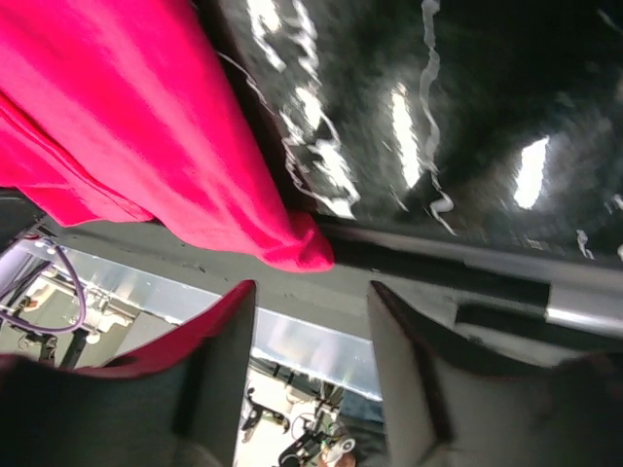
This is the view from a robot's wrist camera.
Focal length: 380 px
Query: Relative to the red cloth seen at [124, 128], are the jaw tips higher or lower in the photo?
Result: Lower
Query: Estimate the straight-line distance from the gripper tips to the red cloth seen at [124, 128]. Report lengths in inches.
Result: About 3.4 inches
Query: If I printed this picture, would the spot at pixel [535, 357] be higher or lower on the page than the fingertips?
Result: Lower
